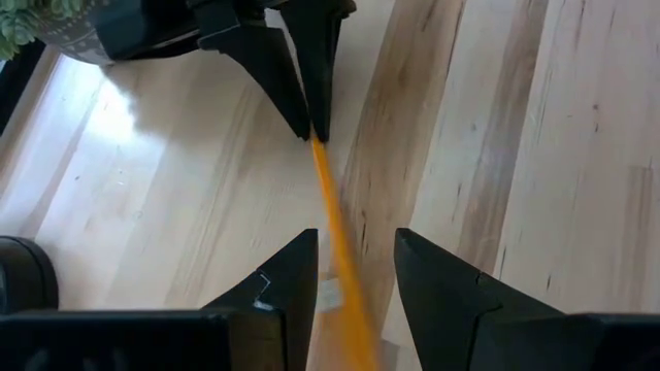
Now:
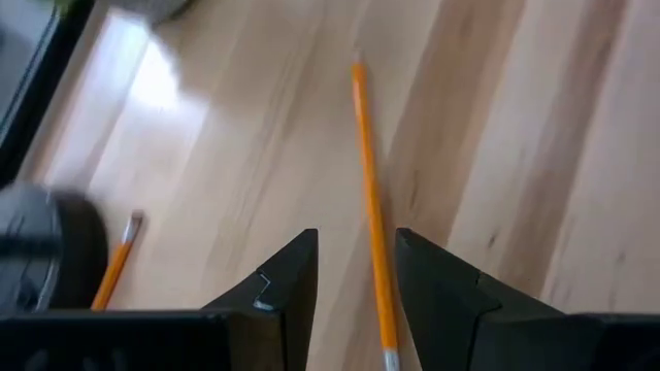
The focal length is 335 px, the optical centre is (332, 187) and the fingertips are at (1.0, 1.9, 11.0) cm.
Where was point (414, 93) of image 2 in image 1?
[361, 130]
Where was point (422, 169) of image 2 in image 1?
[368, 209]
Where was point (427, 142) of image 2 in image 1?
[375, 178]
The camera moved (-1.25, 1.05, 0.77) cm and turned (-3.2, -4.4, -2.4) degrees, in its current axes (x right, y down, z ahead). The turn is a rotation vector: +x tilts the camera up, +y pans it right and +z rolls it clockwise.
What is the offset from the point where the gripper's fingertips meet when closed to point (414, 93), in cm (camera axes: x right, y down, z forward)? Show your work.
In image 1: (361, 130)
Lens distortion: small
Corrected for the turn = (361, 130) rotated by (3.2, 4.4, 2.4) degrees = (390, 112)
Parallax in x = 390 - 414 = -24 px
Pixels from centre = 390 - 332 = 58 px
Depth = (focal length * move right - pixels from centre * move ahead) / parallax = (335 * (-1.25) - 58 * 0.77) / (-24) = (-418.75 - 44.66) / (-24) = -463.41 / (-24) = 19.3 cm
Right of the camera = (x - centre x) * depth / focal length = (414 - 332) * 19.3 / 335 = 4.7 cm
Down from the camera = (y - centre y) * depth / focal length = (93 - 187) * 19.3 / 335 = -5.4 cm
Offset = (right, down, depth) - fingertips = (4.7, -5.4, 19.3) - (1.0, 1.9, 11.0) = (3.7, -7.3, 8.3) cm
Is that point where the fingertips would close? no
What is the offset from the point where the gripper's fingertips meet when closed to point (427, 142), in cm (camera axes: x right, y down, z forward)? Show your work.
In image 1: (375, 178)
Lens distortion: small
Corrected for the turn = (375, 178) rotated by (3.2, 4.4, 2.4) degrees = (402, 161)
Parallax in x = 402 - 427 = -25 px
Pixels from centre = 402 - 332 = 70 px
Depth = (focal length * move right - pixels from centre * move ahead) / parallax = (335 * (-1.25) - 70 * 0.77) / (-25) = (-418.75 - 53.9) / (-25) = -472.65 / (-25) = 18.9 cm
Right of the camera = (x - centre x) * depth / focal length = (427 - 332) * 18.9 / 335 = 5.4 cm
Down from the camera = (y - centre y) * depth / focal length = (142 - 187) * 18.9 / 335 = -2.5 cm
Offset = (right, down, depth) - fingertips = (5.4, -2.5, 18.9) - (1.0, 1.9, 11.0) = (4.4, -4.4, 7.9) cm
Is that point where the fingertips would close? no
